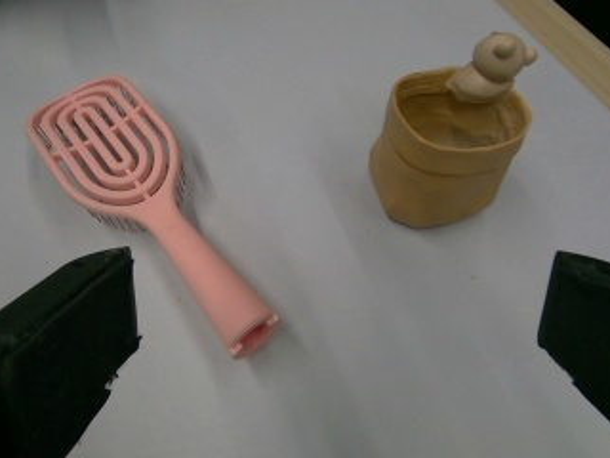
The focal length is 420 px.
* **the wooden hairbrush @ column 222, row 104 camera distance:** not in frame
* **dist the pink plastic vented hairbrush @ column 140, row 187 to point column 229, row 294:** 9.1 cm
